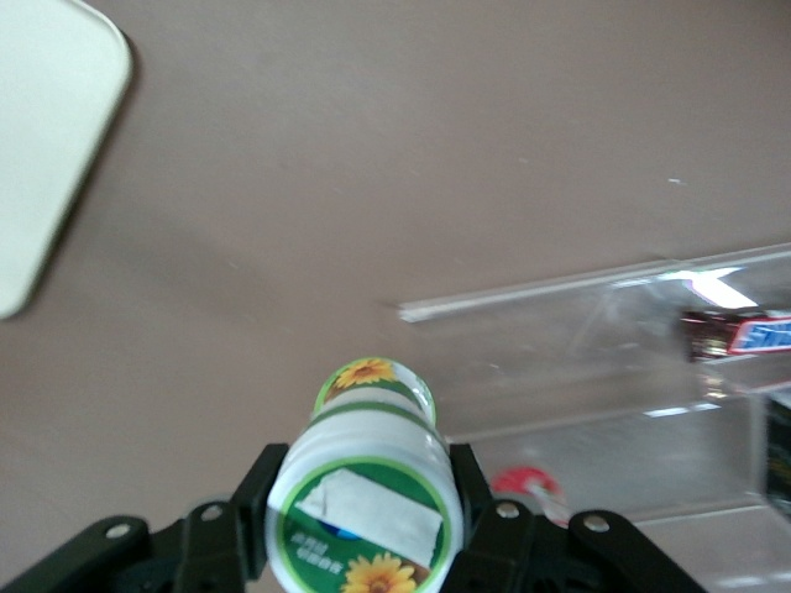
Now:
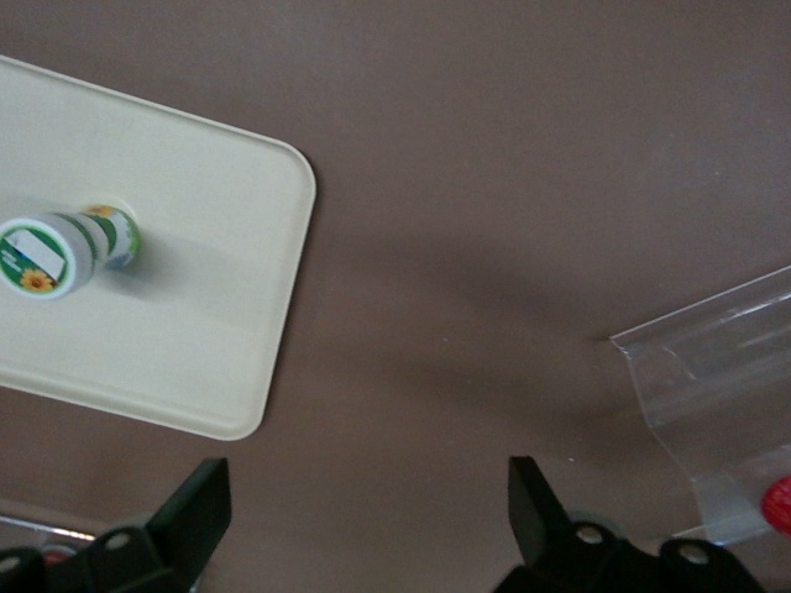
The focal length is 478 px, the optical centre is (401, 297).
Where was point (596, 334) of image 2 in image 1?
[388, 299]
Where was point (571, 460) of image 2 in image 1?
hidden
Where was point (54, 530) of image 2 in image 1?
out of view
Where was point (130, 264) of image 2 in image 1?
out of view
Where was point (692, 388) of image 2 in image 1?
[481, 385]
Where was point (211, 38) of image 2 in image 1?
out of view
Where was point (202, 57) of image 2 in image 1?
out of view
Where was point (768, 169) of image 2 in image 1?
[574, 168]
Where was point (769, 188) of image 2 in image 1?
[574, 187]
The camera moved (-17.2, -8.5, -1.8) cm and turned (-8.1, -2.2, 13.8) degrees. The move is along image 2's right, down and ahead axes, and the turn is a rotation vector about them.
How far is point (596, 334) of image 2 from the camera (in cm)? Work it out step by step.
In image 1: (388, 299)
Lens distortion: small
Corrected for the turn = (388, 299) rotated by (8.1, 2.2, -13.8) degrees = (399, 233)
Parallax in x = 399 - 596 = -197 px
Pixels from centre = 399 - 401 = -2 px
Depth = (focal length * move right - pixels from centre * move ahead) / parallax = (478 * (-17.2) - (-2) * (-1.8)) / (-197) = (-8221.6 - 3.6) / (-197) = -8225.2 / (-197) = 41.8 cm
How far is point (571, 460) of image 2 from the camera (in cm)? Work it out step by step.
In image 1: hidden, so can't triangulate
Estimated depth ~ 45.3 cm
